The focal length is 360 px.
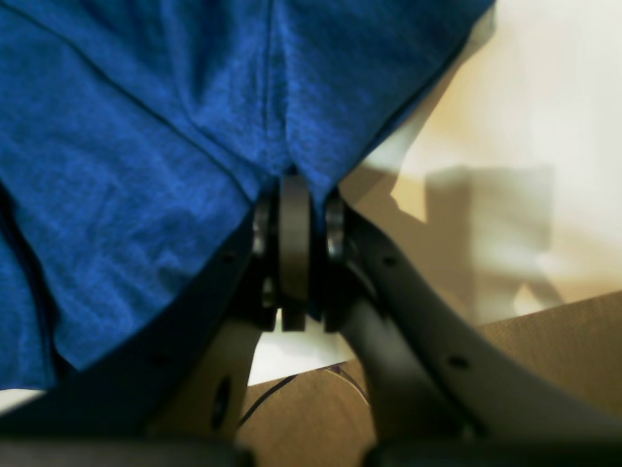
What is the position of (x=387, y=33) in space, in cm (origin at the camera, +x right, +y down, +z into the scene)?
(2.3, -6.1, 10.9)

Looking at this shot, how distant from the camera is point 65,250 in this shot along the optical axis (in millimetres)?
162

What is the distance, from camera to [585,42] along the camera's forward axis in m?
0.118

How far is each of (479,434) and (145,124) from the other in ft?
0.467

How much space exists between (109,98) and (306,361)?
147 millimetres

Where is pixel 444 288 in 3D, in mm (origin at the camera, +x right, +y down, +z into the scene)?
(59, 24, 156)

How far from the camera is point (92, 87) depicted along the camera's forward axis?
13.8cm

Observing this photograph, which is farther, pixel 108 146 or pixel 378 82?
pixel 108 146

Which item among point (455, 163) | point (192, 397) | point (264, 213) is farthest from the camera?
point (455, 163)

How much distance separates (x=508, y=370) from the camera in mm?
57

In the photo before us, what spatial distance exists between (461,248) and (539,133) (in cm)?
5.1

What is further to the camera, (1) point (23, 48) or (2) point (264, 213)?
(1) point (23, 48)

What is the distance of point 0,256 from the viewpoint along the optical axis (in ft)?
0.548

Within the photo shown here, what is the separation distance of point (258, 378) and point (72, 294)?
0.101 meters

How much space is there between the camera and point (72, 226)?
15.7cm

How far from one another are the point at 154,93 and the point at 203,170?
0.033 metres

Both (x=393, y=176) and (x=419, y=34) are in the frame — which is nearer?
(x=419, y=34)

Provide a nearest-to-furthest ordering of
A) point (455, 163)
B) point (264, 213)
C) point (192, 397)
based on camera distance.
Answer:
point (192, 397)
point (264, 213)
point (455, 163)

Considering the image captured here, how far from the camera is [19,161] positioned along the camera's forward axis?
0.499 ft

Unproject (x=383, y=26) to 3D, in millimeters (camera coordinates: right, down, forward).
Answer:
(22, -63, 109)

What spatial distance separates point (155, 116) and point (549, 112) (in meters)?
0.145

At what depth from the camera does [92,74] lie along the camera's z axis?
13.6 centimetres

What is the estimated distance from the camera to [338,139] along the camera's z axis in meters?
0.104
